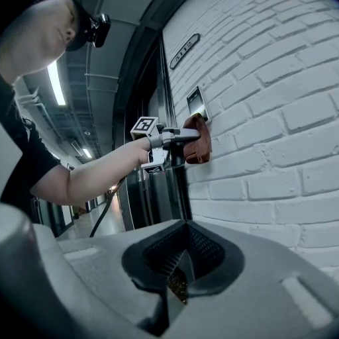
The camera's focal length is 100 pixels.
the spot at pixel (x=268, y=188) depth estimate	153 millimeters
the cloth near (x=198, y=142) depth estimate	263 millimeters
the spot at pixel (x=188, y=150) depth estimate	268 millimeters
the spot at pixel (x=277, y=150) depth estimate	134 millimeters
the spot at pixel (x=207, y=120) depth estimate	264 millimeters
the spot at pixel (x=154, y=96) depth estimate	1186 millimeters
